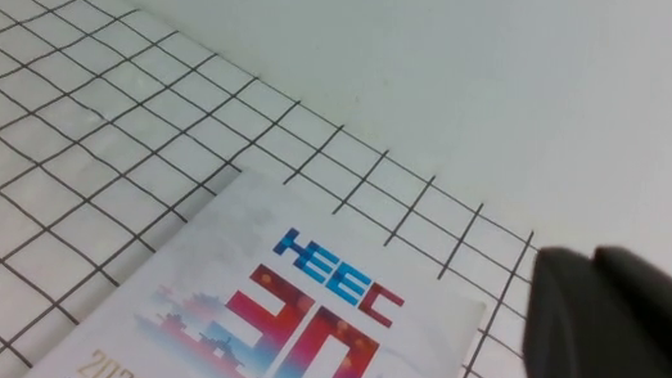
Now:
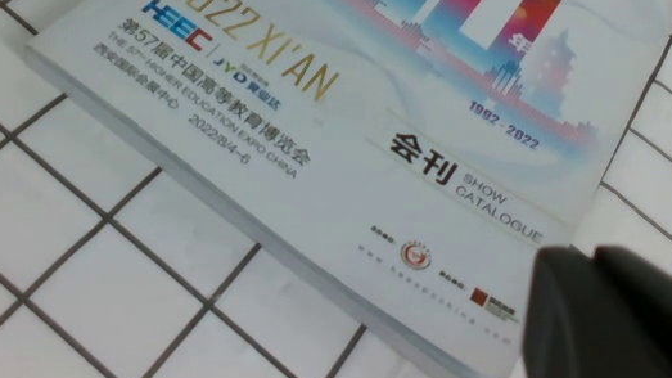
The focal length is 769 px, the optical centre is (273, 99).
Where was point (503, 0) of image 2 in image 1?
[333, 352]
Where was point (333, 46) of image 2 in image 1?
out of view
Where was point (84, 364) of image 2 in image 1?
out of view
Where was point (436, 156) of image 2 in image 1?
out of view
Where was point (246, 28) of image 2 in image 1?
out of view
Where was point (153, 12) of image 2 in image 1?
out of view
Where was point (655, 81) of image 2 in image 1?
out of view
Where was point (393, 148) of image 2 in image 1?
out of view
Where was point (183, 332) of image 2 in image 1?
out of view
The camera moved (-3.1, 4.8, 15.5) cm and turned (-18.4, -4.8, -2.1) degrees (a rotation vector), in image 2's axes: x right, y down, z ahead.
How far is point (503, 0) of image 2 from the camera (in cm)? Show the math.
Match in image 1: (333, 352)
Lens distortion: small
Without the rotation = (333, 352) rotated by (18.4, 4.8, 2.1) degrees = (390, 101)
Disparity in x = 390 - 503 = -113 px
Pixels from centre = 390 - 273 = 117 px
Depth = (focal length * move right - pixels from centre * move ahead) / disparity = (769 * (-3.1) - 117 * 15.5) / (-113) = (-2383.9 - 1813.5) / (-113) = -4197.4 / (-113) = 37.1 cm
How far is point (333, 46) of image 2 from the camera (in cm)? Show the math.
Match in image 1: out of view, so can't triangulate
Depth ~ 33.3 cm
